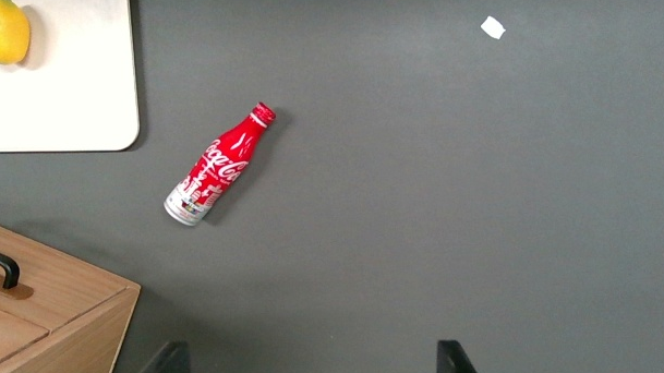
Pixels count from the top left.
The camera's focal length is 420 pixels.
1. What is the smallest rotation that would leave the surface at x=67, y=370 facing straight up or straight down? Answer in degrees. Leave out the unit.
89
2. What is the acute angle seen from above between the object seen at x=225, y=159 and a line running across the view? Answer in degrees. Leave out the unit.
47
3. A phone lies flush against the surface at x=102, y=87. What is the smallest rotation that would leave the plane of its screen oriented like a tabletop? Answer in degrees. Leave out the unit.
1
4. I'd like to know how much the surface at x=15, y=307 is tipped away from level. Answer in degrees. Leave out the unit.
89
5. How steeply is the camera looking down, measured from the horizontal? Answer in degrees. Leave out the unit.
84
